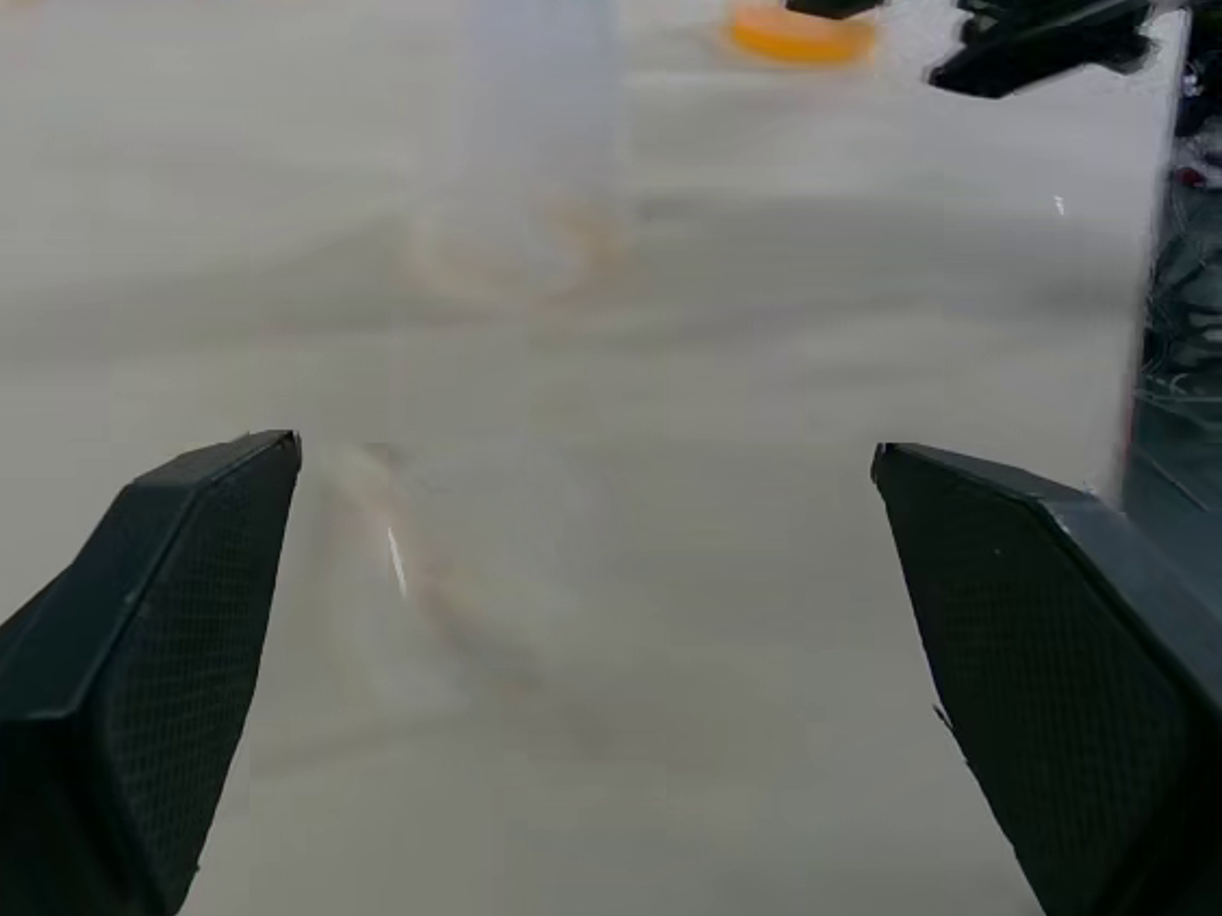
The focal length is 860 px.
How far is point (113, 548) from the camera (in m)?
0.067
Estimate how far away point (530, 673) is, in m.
0.187
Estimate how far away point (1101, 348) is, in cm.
29.4
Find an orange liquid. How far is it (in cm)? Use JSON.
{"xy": [854, 44], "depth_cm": 51.8}
